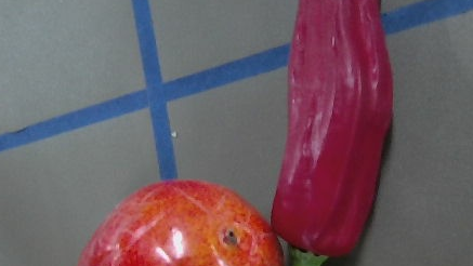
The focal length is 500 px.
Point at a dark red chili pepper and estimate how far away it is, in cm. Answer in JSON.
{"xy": [340, 70], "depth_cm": 18.5}
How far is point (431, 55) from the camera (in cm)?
20.8
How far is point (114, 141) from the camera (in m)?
0.263
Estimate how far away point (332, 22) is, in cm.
19.0
